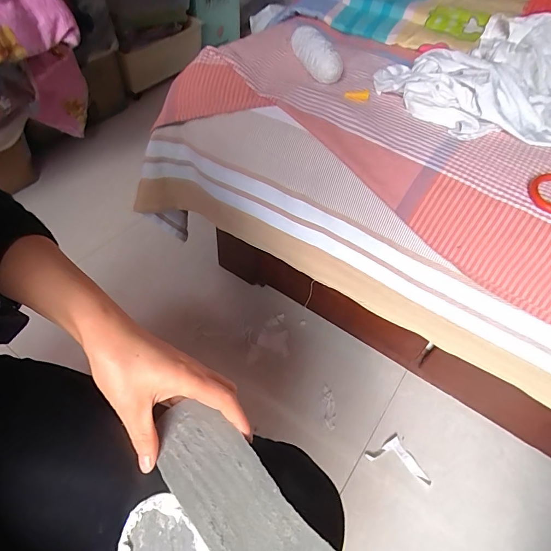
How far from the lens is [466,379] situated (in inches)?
28.58

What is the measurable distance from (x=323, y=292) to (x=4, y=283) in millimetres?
600

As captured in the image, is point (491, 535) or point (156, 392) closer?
point (156, 392)

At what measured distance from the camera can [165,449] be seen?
302 mm

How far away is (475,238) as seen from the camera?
1.508ft

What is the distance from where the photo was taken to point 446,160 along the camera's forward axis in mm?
499

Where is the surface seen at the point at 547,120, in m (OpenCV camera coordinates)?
(0.392, -0.224, 0.556)

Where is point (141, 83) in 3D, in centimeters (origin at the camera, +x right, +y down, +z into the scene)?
(-52.6, -75.4, 151.1)

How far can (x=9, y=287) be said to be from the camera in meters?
0.328

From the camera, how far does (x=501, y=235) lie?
1.473ft

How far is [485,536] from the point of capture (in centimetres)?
67.7

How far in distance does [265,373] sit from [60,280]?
2.044 feet

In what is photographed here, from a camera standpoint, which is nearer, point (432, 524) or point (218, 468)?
point (218, 468)

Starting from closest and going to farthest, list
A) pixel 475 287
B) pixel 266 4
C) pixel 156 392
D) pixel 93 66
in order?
1. pixel 156 392
2. pixel 475 287
3. pixel 93 66
4. pixel 266 4

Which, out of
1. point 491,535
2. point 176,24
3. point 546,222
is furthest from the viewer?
point 176,24

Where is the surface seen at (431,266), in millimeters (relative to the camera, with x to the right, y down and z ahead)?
(206, -12, 507)

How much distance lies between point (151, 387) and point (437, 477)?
0.671 metres

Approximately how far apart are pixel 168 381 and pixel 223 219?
42.5 centimetres

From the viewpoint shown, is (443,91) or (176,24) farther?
(176,24)

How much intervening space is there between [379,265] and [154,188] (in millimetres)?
418

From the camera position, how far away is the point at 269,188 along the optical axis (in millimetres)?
592

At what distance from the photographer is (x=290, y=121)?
54.7 cm

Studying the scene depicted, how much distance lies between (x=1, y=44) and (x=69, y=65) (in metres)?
0.440
